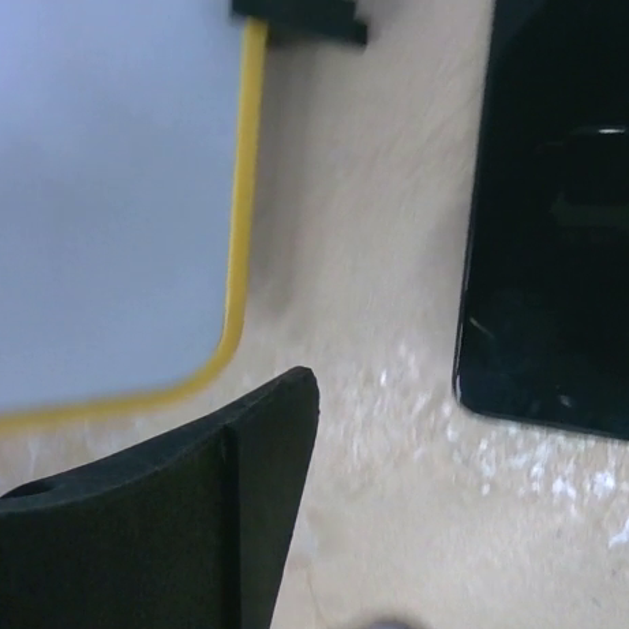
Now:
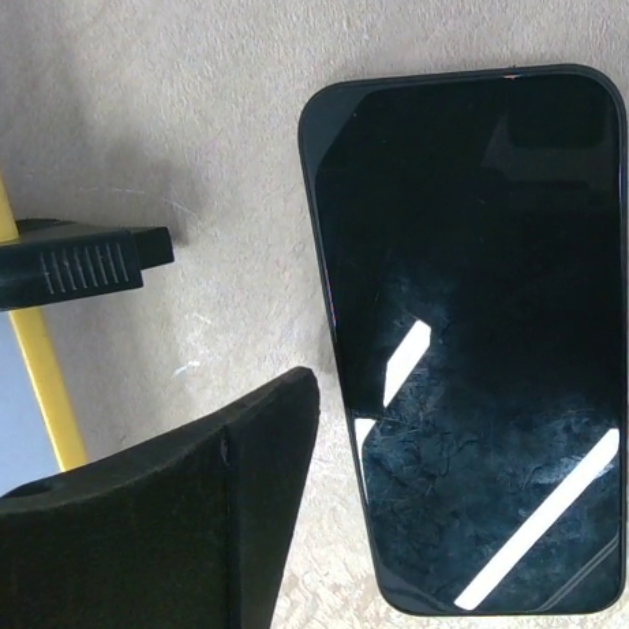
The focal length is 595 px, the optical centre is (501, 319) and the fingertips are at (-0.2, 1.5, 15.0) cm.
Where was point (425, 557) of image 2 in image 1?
[499, 368]
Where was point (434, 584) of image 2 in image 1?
[502, 390]
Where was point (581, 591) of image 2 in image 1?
out of view
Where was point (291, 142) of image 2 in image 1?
out of view
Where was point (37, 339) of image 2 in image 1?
[254, 77]
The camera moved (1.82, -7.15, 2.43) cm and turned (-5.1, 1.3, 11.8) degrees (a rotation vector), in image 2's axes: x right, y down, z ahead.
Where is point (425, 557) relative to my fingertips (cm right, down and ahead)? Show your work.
In image 1: (499, 368)
Lens distortion: small
Corrected for the turn = (499, 368) rotated by (5.1, -1.3, -11.8) degrees = (490, 316)
Disparity in y = 316 - 557 = -241 px
Pixels from centre = 316 - 319 = -3 px
Depth = (focal length × move down - pixels from centre × move ahead) / disparity = (595 × (-7.15) - (-3) × 2.43) / (-241) = (-4254.25 - (-7.29)) / (-241) = -4246.96 / (-241) = 17.6 cm
Right of the camera = (x - centre x) × depth / focal length = (425 - 501) × 17.6 / 595 = -2.2 cm
Down from the camera = (y - centre y) × depth / focal length = (557 - 319) × 17.6 / 595 = 7.0 cm
From the fingertips = (right, down, depth) - fingertips = (-2.2, 7.0, 17.6) - (-0.2, 1.5, 15.0) = (-2.0, 5.5, 2.6) cm
Between the fingers? no
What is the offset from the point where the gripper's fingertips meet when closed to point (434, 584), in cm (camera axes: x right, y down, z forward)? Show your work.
In image 1: (502, 390)
Lens distortion: small
Corrected for the turn = (502, 390) rotated by (5.1, -1.3, -11.8) degrees = (498, 337)
Disparity in y = 337 - 584 = -247 px
Pixels from centre = 337 - 319 = 18 px
Depth = (focal length × move down - pixels from centre × move ahead) / disparity = (595 × (-7.15) - 18 × 2.43) / (-247) = (-4254.25 - 43.74) / (-247) = -4297.99 / (-247) = 17.4 cm
Right of the camera = (x - centre x) × depth / focal length = (434 - 501) × 17.4 / 595 = -2.0 cm
Down from the camera = (y - centre y) × depth / focal length = (584 - 319) × 17.4 / 595 = 7.7 cm
From the fingertips = (right, down, depth) - fingertips = (-2.0, 7.7, 17.4) - (-0.2, 1.5, 15.0) = (-1.8, 6.2, 2.4) cm
Between the fingers? no
